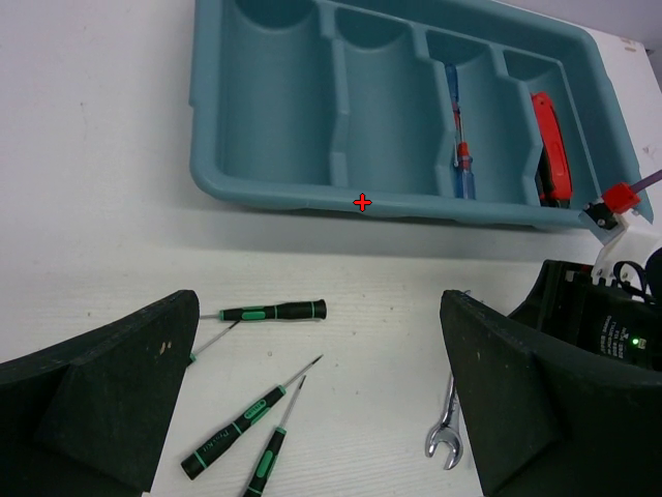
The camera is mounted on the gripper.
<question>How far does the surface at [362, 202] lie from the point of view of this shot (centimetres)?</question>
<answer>34.0 centimetres</answer>
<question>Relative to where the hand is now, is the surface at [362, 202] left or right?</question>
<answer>right</answer>
